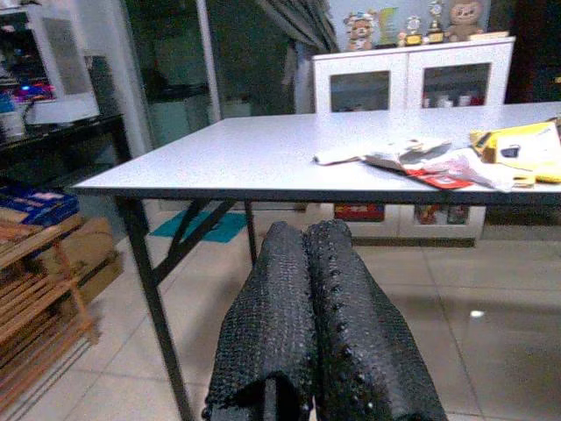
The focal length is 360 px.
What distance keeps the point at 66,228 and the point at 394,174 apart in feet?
4.341

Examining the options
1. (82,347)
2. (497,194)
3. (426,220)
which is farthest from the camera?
(426,220)

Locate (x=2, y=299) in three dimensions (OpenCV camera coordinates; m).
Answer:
(-0.855, 0.282, 1.087)

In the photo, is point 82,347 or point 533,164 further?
point 82,347

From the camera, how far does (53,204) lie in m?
1.313

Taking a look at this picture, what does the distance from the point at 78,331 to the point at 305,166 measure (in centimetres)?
113.2

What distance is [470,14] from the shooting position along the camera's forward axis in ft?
4.914

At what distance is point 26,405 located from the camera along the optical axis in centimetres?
104.6

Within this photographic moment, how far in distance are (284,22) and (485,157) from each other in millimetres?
1447

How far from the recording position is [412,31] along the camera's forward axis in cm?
157.3

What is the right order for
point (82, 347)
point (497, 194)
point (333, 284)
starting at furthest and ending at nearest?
point (82, 347), point (497, 194), point (333, 284)

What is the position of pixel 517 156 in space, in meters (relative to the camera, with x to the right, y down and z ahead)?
(0.357, -0.077, 0.534)

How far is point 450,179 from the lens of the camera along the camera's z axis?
1.557ft

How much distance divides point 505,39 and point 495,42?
3.4cm

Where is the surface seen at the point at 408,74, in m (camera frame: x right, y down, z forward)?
(0.500, -0.522, 1.395)

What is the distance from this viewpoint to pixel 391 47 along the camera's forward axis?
1602 millimetres

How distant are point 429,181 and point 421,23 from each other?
1.412 m

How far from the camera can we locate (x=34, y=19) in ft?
4.412

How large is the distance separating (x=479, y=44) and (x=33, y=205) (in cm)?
174.4

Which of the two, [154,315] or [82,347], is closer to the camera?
[154,315]

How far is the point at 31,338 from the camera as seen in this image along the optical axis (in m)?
1.178

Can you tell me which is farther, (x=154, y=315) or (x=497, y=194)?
(x=154, y=315)

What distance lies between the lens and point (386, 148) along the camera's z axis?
566mm
